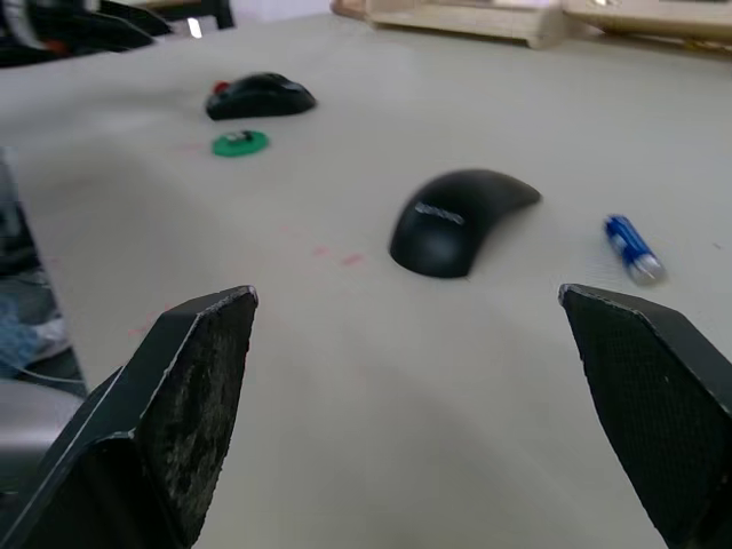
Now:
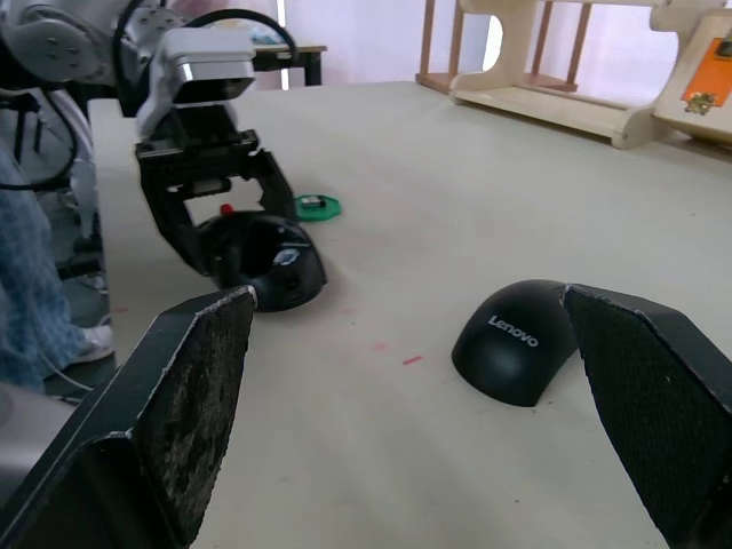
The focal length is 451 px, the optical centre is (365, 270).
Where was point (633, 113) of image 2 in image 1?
[544, 13]
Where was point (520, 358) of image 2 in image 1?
[451, 239]
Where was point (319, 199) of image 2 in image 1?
[245, 134]
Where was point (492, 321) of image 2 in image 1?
[421, 209]
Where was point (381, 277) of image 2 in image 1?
[314, 193]
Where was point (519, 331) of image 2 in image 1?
[446, 212]
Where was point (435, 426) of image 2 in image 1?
[378, 308]
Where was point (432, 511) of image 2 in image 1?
[382, 374]
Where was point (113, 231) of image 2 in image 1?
[32, 194]
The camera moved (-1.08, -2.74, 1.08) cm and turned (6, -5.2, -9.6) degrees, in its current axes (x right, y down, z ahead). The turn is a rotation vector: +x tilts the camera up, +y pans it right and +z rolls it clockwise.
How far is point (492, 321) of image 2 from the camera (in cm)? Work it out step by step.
In image 1: (421, 209)
Lens distortion: small
Corrected for the turn = (421, 209) rotated by (-6, 5.2, 9.6) degrees = (468, 269)
Shift in y = 269 − 321 = -52 px
Pixels from centre = 269 − 270 = -1 px
Depth = (focal length × move down − pixels from centre × move ahead) / shift = (451 × (-2.74) − (-1) × 1.08) / (-52) = (-1235.74 − (-1.08)) / (-52) = -1234.66 / (-52) = 23.7 cm
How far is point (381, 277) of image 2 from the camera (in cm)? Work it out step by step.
In image 1: (314, 193)
Lens distortion: small
Corrected for the turn = (314, 193) rotated by (-6, 5.2, 9.6) degrees = (365, 237)
Shift in y = 237 − 277 = -40 px
Pixels from centre = 237 − 270 = -33 px
Depth = (focal length × move down − pixels from centre × move ahead) / shift = (451 × (-2.74) − (-33) × 1.08) / (-40) = (-1235.74 − (-35.64)) / (-40) = -1200.1 / (-40) = 30.0 cm
